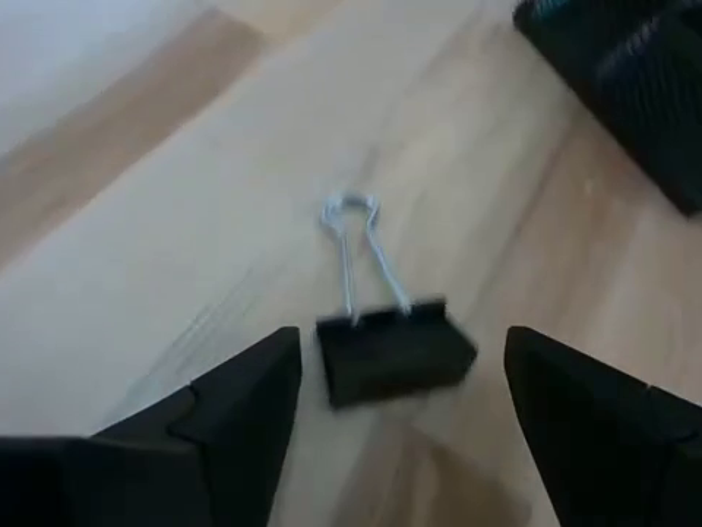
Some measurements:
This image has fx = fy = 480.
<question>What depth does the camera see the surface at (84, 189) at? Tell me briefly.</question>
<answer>About 12.6 cm.</answer>
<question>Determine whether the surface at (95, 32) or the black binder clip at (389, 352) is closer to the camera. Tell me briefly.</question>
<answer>The black binder clip at (389, 352), it seems.</answer>
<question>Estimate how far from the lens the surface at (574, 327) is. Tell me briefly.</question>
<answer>Approximately 12.6 cm.</answer>
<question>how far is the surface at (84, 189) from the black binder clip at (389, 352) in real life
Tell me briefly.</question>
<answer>Roughly 9.0 cm.</answer>
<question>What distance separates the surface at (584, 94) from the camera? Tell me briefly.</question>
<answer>16.9 cm, roughly.</answer>
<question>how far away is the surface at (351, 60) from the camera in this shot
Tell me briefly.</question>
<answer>I'd estimate 16.5 cm.</answer>
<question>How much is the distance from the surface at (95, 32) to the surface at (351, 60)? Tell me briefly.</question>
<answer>roughly 8.3 cm</answer>
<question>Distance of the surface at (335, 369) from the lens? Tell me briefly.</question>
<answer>The depth is 10.6 cm.</answer>
